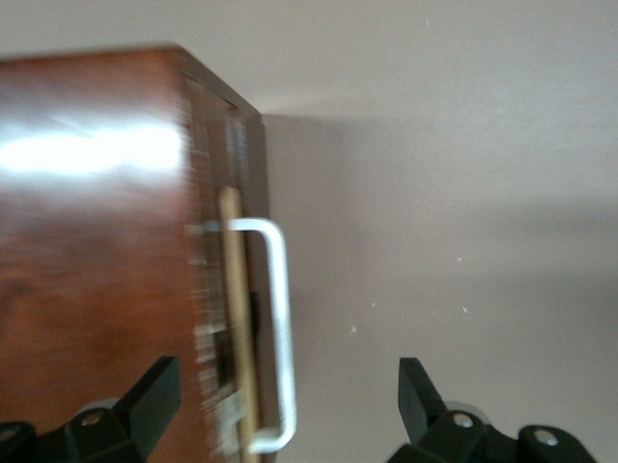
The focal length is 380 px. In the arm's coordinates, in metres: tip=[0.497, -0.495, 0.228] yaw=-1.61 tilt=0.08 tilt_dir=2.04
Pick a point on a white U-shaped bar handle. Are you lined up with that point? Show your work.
White U-shaped bar handle: at (271, 439)
Going straight down, the gripper lands at: (317, 266)
Gap right in the picture ≈ -0.029 m
Gap up in the picture ≈ -0.106 m
Picture right, in the arm's axes = (cos(yaw), sin(yaw)) = (cos(-1.61), sin(-1.61)) = (-0.039, -0.999)
Picture up, in the arm's axes = (-sin(yaw), cos(yaw)) = (0.999, -0.039)
Move = gap right × picture right + gap up × picture up = -0.029 × (-0.039, -0.999) + (-0.106) × (0.999, -0.039) = (-0.105, 0.033) m
New position = tip + move = (0.497, -0.495) + (-0.105, 0.033) = (0.392, -0.462) m
Distance to move = √((-0.105)² + 0.033²) = 0.110 m
Lined up (within 0.02 m)? 0.110 ≥ 0.02, so no
